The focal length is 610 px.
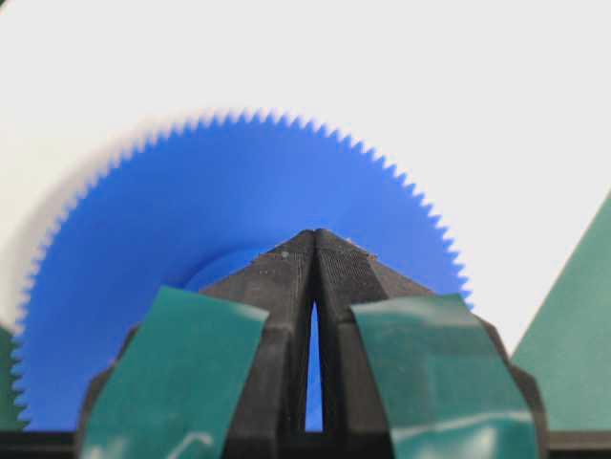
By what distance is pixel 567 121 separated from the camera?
0.825 ft

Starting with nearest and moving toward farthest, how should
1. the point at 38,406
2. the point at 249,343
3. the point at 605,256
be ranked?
the point at 249,343 < the point at 38,406 < the point at 605,256

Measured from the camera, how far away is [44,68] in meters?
0.213

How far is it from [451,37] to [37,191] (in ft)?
0.558

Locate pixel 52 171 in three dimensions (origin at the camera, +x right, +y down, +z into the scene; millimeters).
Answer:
(-85, -19, 212)

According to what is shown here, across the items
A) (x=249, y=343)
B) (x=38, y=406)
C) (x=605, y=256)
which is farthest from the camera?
(x=605, y=256)

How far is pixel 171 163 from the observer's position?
205 millimetres

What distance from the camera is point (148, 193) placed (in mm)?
204

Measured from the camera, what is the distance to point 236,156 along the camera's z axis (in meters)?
0.209

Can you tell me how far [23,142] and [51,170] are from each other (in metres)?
0.013

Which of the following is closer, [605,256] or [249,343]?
[249,343]

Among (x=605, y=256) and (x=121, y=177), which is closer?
(x=121, y=177)

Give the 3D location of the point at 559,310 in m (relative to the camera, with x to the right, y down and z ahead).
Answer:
(0.115, 0.037, 0.262)

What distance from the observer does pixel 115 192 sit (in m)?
0.202

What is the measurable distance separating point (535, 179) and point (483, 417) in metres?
0.203

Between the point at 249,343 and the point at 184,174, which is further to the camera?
the point at 184,174

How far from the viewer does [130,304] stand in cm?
20.2

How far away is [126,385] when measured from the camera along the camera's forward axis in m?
0.069

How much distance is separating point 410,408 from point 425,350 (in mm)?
11

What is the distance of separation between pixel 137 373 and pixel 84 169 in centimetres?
15.8

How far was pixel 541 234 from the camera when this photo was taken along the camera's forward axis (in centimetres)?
24.6

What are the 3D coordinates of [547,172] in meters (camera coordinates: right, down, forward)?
(0.104, -0.022, 0.249)

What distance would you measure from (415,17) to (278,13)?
57 mm
